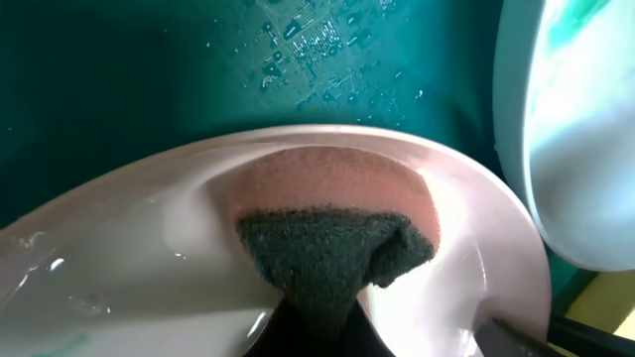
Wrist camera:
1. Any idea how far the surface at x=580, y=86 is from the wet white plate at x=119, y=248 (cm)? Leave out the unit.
14.4
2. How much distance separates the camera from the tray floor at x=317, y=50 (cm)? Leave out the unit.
7.4
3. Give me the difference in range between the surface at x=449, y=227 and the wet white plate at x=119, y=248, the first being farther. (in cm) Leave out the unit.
3.2
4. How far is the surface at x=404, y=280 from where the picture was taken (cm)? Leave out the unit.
11.1
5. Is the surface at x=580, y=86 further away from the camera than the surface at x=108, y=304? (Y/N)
Y
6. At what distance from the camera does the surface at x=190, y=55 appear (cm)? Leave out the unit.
6.8
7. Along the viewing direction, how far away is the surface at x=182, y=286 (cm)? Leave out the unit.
8.5
